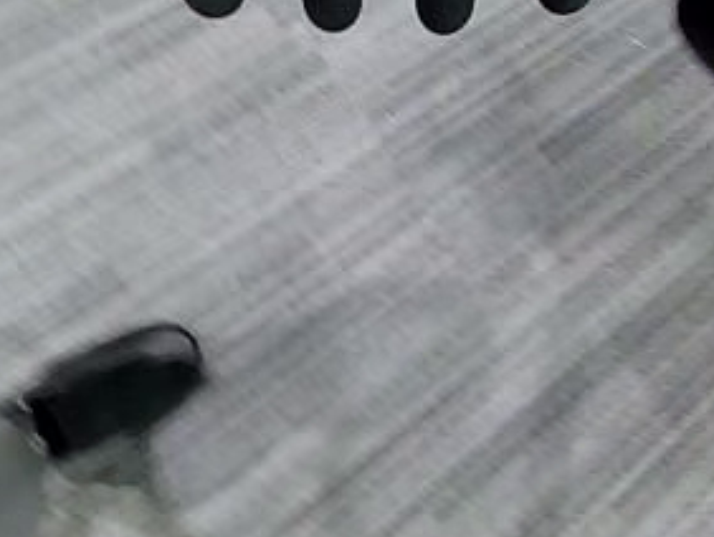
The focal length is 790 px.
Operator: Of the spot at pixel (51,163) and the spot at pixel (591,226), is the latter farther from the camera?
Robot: yes
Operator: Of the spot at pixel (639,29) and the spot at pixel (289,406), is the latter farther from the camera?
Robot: no
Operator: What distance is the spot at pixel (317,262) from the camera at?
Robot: approx. 0.635 meters
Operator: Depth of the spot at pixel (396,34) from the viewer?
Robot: approx. 0.664 meters
